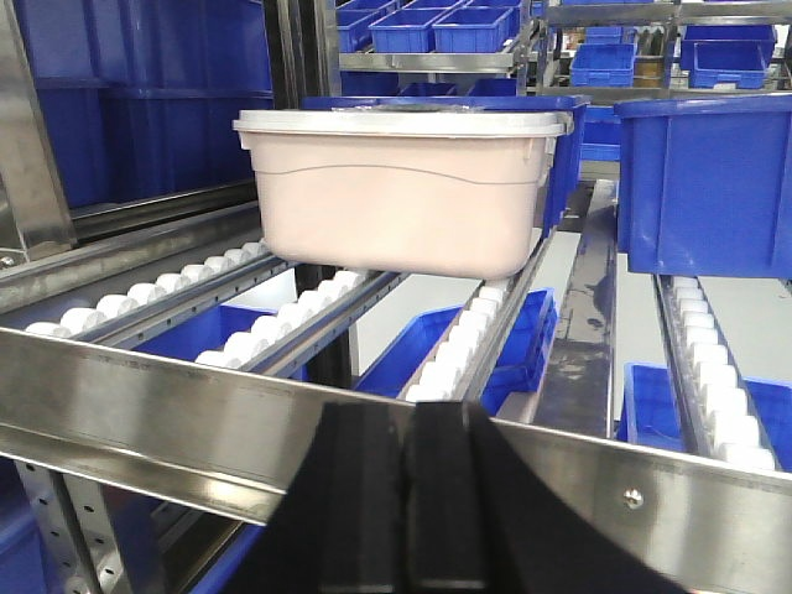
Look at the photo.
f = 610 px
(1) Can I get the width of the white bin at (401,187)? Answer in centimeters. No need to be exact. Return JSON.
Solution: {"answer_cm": 15}
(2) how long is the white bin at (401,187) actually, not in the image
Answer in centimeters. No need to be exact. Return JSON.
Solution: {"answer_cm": 28}
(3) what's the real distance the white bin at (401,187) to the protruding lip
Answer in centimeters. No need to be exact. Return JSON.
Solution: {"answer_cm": 6}
